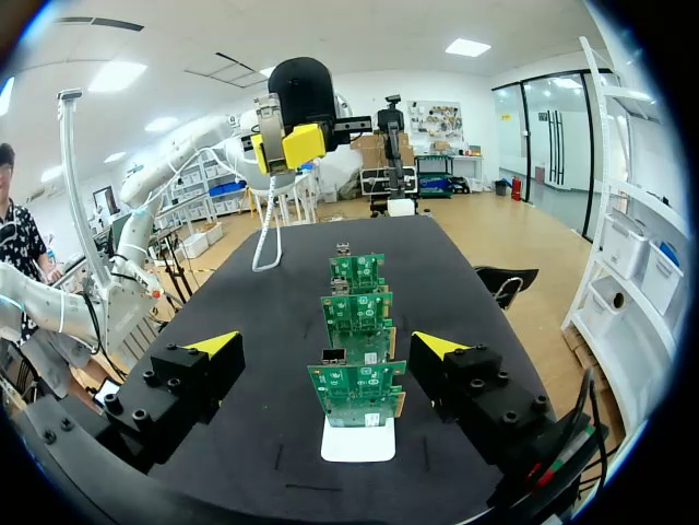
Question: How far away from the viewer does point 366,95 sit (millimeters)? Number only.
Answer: 3360

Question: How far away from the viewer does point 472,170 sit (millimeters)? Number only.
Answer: 3695

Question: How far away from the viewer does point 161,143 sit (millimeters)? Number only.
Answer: 4161

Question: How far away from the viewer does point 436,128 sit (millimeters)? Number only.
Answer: 3477

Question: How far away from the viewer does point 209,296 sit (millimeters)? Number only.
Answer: 495

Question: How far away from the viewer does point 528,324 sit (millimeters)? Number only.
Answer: 1026

